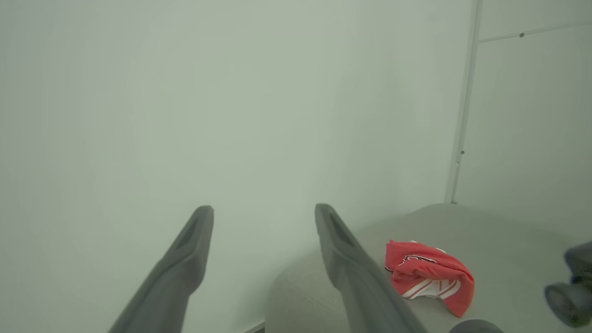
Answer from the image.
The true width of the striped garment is 10.3 centimeters.
